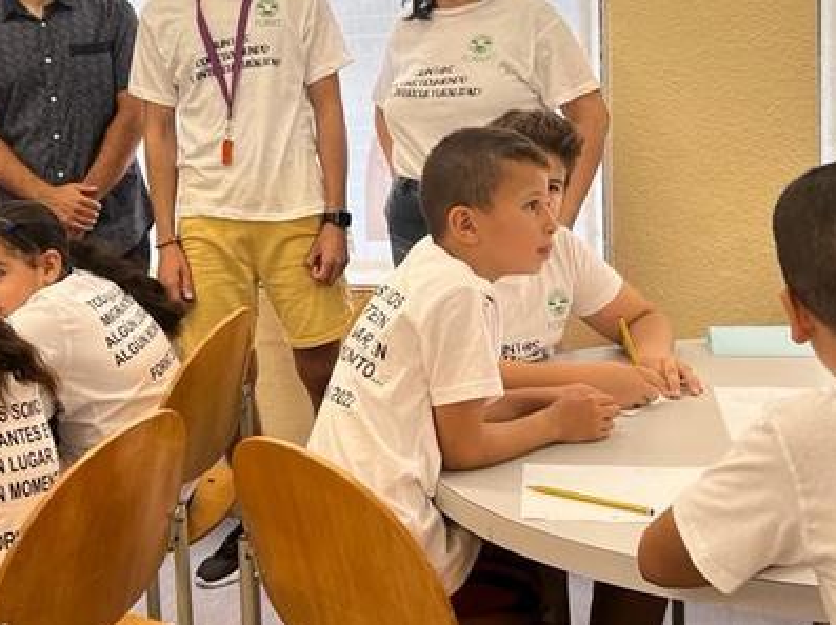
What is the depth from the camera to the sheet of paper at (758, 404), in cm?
199.0
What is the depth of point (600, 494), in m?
1.614
